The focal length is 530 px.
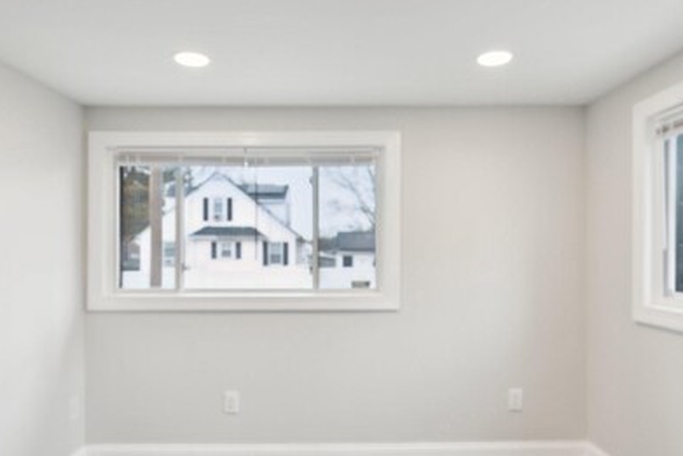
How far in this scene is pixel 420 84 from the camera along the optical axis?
287cm

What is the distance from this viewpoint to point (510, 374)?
318 centimetres

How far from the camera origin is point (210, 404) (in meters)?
3.19

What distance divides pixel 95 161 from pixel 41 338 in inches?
43.4

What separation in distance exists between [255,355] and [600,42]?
96.0 inches

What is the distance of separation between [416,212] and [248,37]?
1.45 metres

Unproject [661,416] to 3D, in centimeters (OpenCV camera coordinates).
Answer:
(154, 91, 246)

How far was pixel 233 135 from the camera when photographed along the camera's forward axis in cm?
329

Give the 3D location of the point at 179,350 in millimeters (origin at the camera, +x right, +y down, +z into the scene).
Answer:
(-989, 754, 3226)

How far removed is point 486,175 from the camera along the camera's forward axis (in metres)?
3.26

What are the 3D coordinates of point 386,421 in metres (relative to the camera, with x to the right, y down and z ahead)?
(0.28, 1.19, 3.17)

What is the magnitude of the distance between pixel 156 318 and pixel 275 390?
846mm

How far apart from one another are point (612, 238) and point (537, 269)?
0.46 m

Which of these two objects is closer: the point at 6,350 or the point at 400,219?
the point at 6,350

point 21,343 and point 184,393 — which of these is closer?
point 21,343

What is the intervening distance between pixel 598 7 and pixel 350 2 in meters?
0.92

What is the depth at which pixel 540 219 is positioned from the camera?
3242 mm

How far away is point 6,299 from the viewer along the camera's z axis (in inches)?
99.7

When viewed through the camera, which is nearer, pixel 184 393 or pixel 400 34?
pixel 400 34

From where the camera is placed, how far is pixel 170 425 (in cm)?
319

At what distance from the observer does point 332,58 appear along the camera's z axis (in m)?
2.52
